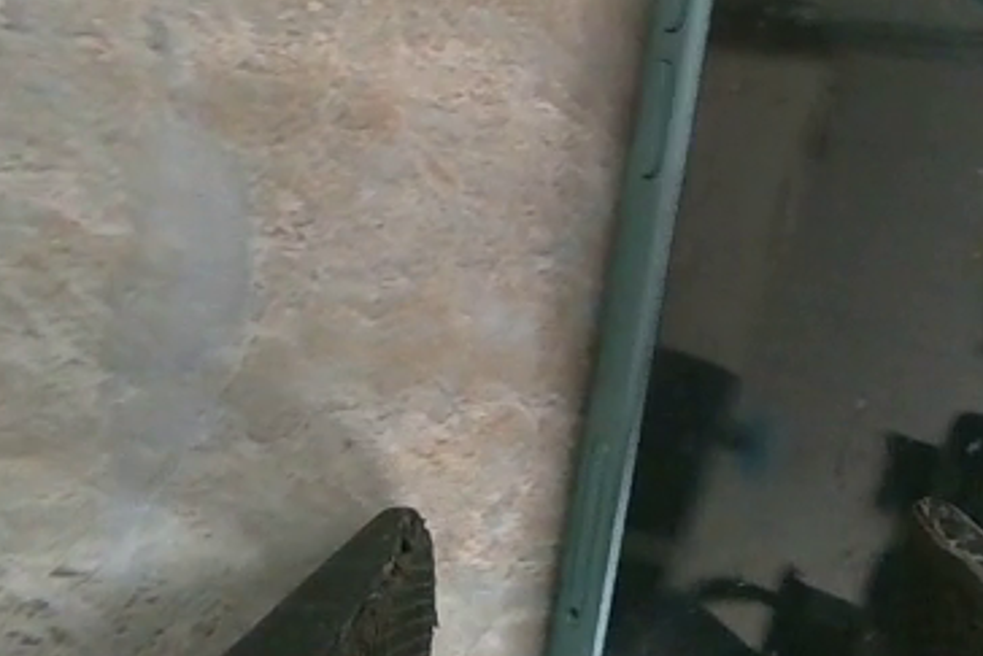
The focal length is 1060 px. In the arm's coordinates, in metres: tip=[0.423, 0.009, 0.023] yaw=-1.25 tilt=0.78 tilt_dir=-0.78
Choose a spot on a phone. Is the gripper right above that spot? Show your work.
Phone: pixel (870, 168)
Spot straight below the gripper: (599, 527)
Offset right in the picture ≈ 0.036 m
Offset up in the picture ≈ 0.032 m
Picture right, in the arm's axes = (cos(yaw), sin(yaw)) = (cos(-1.25), sin(-1.25)) = (0.315, -0.949)
Picture up, in the arm's axes = (-sin(yaw), cos(yaw)) = (0.949, 0.315)
Move = offset right × picture right + offset up × picture up = 0.036 × (0.315, -0.949) + 0.032 × (0.949, 0.315) = (0.042, -0.024) m
Goal = tip + move = (0.423, 0.009) + (0.042, -0.024) = (0.465, -0.015) m
Length of the move = √(0.042² + (-0.024)²) = 0.048 m
Lined up (within 0.02 m)? 0.048 ≥ 0.02, so no
